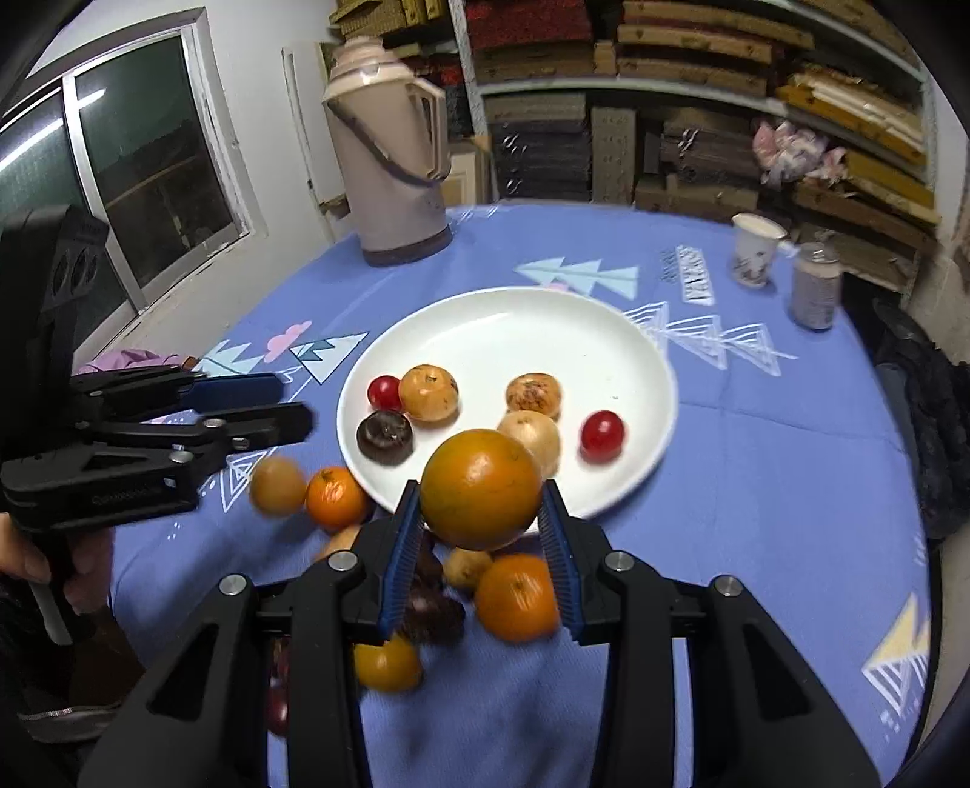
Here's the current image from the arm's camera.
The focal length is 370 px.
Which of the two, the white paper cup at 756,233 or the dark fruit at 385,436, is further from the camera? white paper cup
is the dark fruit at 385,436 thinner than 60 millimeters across Yes
